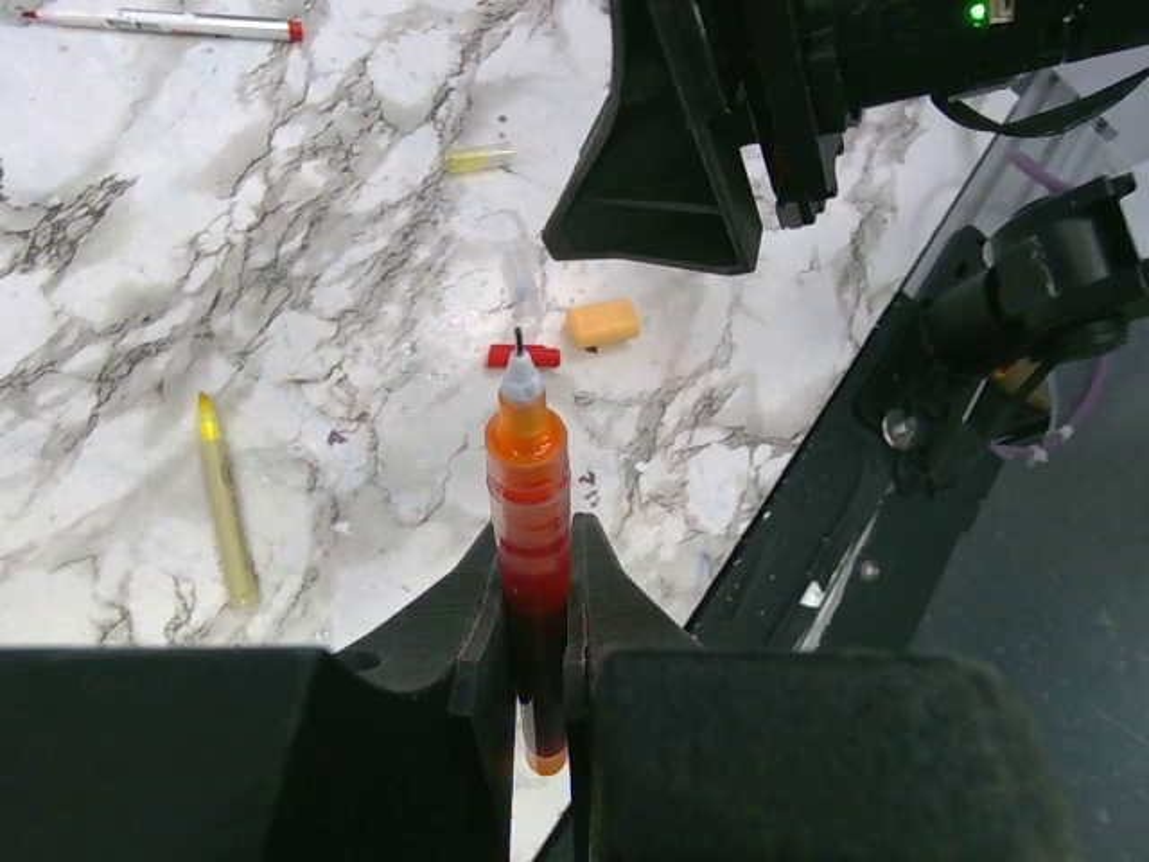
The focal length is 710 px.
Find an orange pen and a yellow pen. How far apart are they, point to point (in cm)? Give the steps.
Orange pen: at (528, 467), depth ~ 7.8 cm
Yellow pen: at (212, 448), depth ~ 33.3 cm
Gap across the image ~ 17.0 cm
Depth gap = 33.3 - 7.8 = 25.5 cm
Straight-line distance = sqrt(gap across the image**2 + depth gap**2) = sqrt(17.0**2 + 25.5**2) = 30.6 cm
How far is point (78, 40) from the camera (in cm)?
36.9
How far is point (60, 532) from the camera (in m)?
0.31
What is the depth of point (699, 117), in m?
0.17
